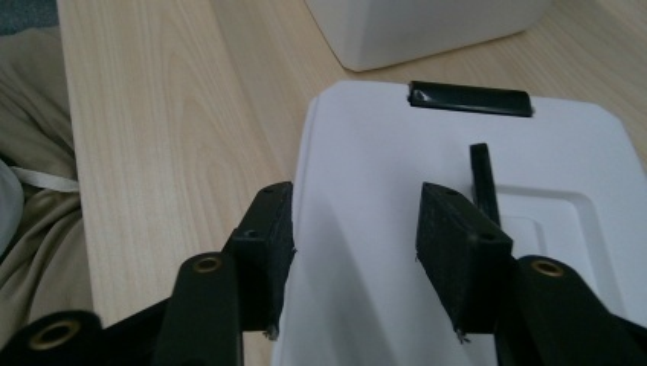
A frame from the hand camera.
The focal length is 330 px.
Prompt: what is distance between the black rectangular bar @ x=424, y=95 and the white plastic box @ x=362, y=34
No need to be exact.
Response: approximately 52 mm

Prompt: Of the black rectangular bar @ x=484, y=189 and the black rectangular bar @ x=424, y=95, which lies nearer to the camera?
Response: the black rectangular bar @ x=484, y=189

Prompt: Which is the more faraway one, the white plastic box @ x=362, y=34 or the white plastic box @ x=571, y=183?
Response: the white plastic box @ x=362, y=34

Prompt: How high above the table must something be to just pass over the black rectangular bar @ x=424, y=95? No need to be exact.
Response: approximately 32 mm

